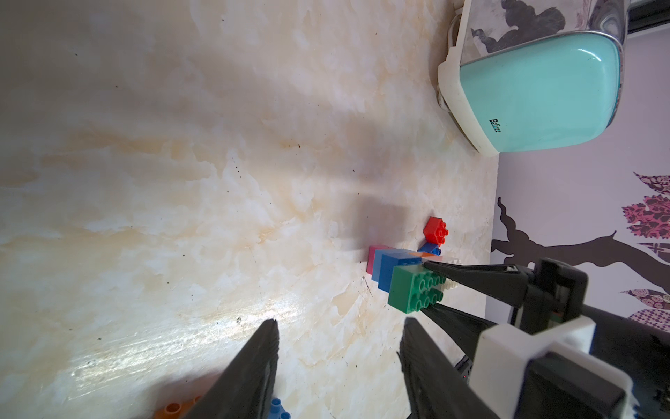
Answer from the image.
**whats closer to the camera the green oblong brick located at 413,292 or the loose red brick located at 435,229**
The green oblong brick

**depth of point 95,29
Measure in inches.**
4.6 in

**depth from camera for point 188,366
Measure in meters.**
0.157 m

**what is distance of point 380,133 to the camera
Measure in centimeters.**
28.0 cm

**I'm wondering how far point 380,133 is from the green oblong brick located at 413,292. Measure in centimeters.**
17.0 cm

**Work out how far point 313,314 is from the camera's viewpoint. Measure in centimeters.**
22.8 cm

